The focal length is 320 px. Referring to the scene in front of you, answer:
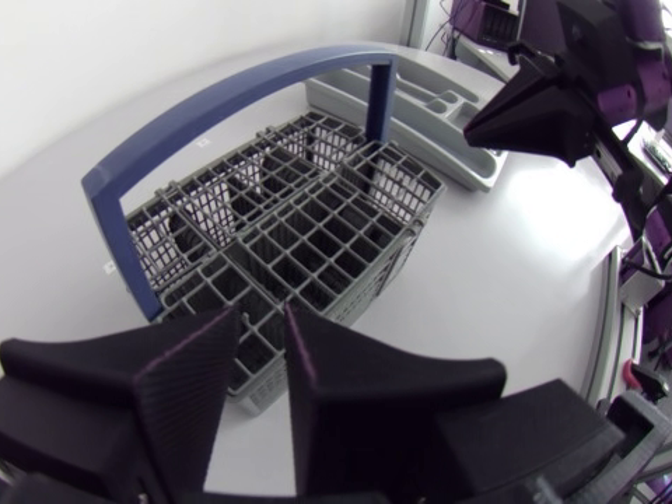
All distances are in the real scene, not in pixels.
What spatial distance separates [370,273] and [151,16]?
640 millimetres

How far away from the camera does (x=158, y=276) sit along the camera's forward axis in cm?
16.2

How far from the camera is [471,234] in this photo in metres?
0.380

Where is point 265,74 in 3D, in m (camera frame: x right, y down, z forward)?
(-0.028, -0.076, 0.118)

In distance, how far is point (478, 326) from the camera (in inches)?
12.06

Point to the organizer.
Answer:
[408,118]

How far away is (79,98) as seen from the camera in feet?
1.316

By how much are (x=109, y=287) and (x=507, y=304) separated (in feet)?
1.441

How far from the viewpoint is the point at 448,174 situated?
432 millimetres

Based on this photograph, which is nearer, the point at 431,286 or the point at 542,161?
the point at 431,286

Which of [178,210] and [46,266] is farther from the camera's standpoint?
[46,266]

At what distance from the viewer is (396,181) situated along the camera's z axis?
0.229 m

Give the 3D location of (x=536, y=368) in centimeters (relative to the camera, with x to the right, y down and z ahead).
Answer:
(22.6, 13.0, 28.3)

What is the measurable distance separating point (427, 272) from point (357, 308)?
121 millimetres

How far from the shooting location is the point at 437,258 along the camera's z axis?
13.82 inches

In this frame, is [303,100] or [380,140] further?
[303,100]

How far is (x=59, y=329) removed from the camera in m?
0.231

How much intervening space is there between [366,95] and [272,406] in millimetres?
490
